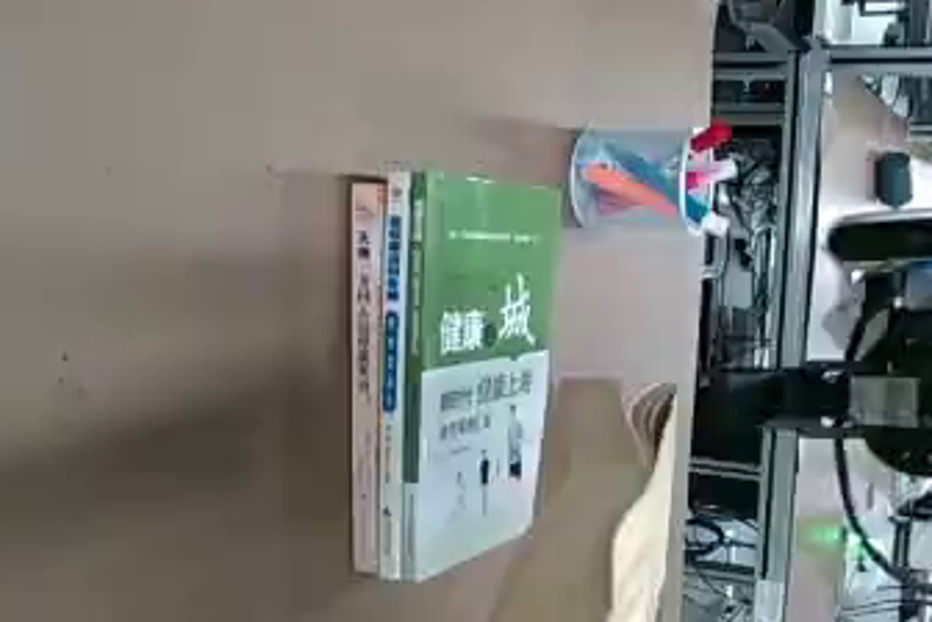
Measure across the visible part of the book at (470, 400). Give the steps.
Real size ≈ 23.6 cm
Opposite edges: (467, 558), (476, 177)
Size in the image = √((476 - 467)² + (558 - 177)²) = 381 px
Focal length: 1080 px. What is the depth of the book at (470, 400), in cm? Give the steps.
Depth = focal length · real size / size in the image = 1080 · 23.6 / 381 = 66.9 cm
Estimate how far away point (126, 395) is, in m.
0.468
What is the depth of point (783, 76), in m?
1.818
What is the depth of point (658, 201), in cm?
86.3
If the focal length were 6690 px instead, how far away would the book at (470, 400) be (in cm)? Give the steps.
Depth = focal length · real size / size in the image = 6690 · 23.6 / 381 = 414.4 cm
